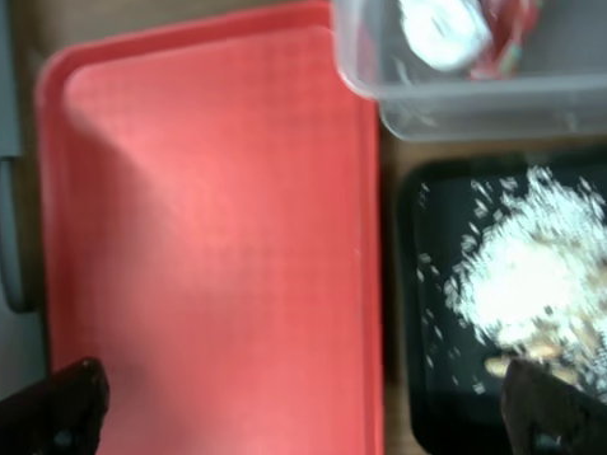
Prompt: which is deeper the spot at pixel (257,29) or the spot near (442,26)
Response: The spot at pixel (257,29)

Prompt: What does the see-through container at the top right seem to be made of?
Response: Clear plastic

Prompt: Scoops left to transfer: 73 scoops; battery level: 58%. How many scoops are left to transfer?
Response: There are 73 scoops left to transfer.

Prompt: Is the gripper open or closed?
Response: The gripper is open.

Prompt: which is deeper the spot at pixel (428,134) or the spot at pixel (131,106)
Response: The spot at pixel (131,106)

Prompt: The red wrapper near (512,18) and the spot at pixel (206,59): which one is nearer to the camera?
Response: The red wrapper near (512,18)

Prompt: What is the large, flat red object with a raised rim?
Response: It is a red tray.

